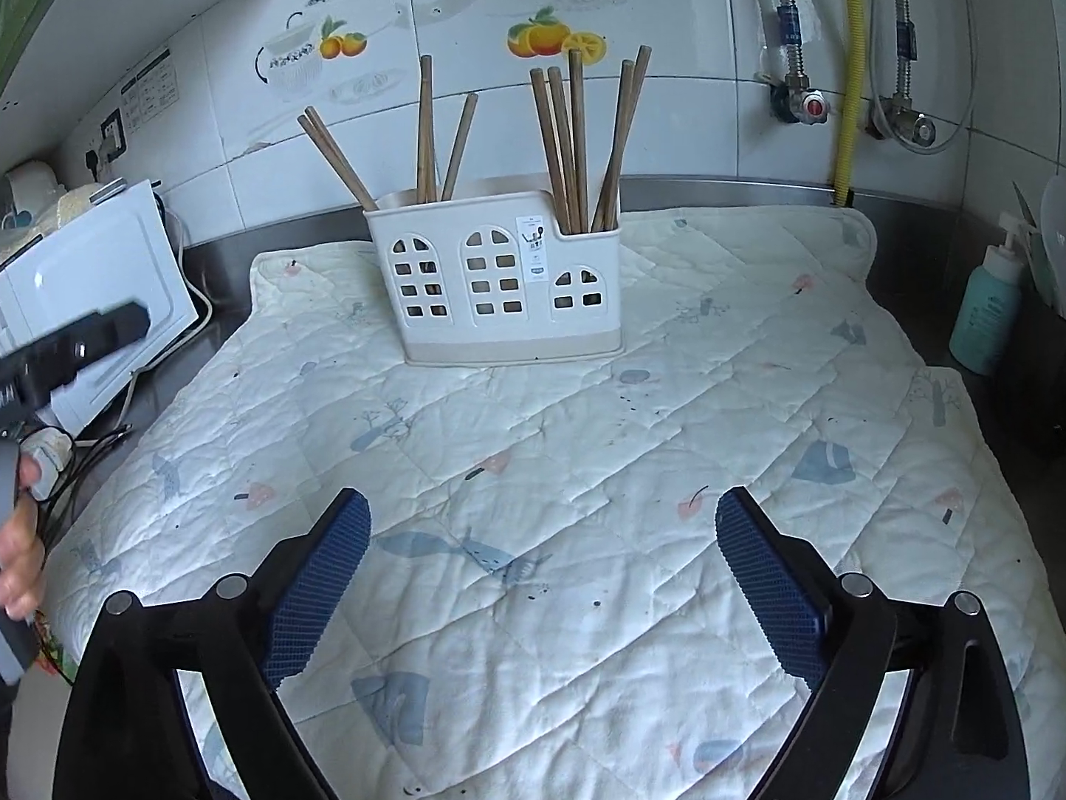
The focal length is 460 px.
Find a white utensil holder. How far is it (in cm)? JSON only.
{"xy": [481, 287], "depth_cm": 34.4}
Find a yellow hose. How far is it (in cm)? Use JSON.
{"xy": [858, 70], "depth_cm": 29.9}
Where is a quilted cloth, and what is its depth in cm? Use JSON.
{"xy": [542, 640], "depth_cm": 18.7}
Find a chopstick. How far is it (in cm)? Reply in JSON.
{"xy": [309, 120], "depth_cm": 27.6}
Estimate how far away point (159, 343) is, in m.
0.492
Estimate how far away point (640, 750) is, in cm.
13.5
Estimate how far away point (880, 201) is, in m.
0.373
